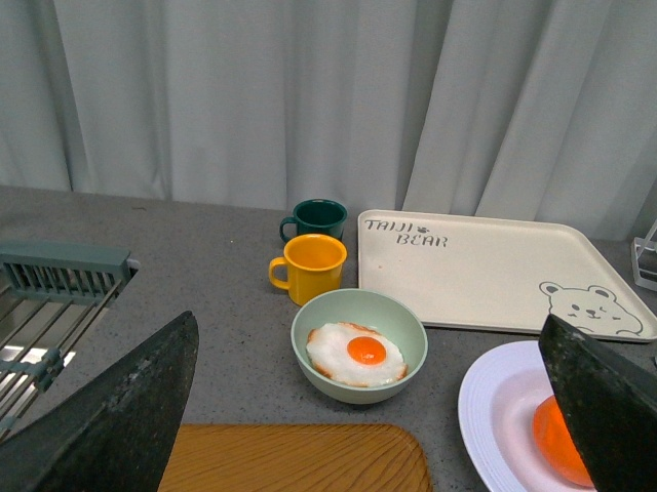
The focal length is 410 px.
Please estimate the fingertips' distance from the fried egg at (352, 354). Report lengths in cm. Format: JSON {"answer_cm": 33.5}
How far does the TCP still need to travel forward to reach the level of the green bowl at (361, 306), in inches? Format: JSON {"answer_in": 11.5}
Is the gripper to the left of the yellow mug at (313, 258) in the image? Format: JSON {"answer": false}
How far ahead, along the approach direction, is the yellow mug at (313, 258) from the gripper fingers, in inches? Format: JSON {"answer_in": 15.1}
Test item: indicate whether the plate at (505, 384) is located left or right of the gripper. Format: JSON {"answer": "right"}
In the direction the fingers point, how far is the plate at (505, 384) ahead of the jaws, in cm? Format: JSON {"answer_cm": 21.0}
